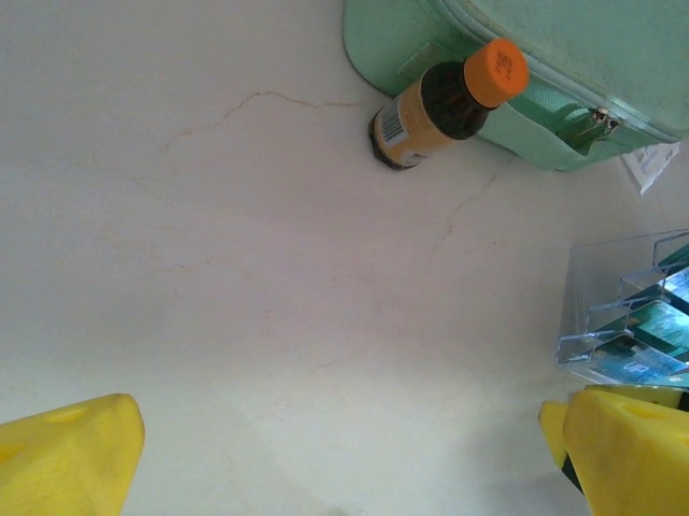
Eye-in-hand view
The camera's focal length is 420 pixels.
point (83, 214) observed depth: 20 cm
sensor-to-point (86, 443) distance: 8 cm
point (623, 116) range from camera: 27 cm
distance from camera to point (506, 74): 20 cm
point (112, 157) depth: 21 cm
